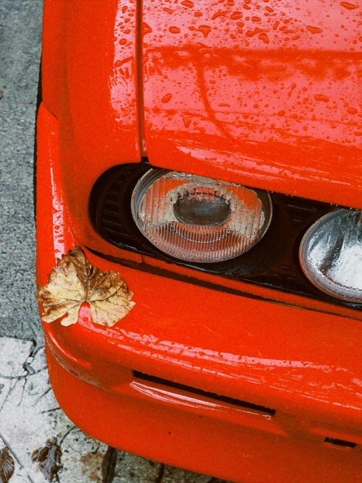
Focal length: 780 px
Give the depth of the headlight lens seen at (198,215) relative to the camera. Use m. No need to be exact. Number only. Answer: 0.80
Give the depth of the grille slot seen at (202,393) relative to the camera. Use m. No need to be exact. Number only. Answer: 0.87
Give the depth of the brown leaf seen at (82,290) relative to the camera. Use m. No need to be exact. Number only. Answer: 0.84
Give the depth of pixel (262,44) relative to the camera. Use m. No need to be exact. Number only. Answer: 0.78
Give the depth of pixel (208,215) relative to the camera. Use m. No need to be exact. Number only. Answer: 0.80
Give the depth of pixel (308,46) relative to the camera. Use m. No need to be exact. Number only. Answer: 0.78
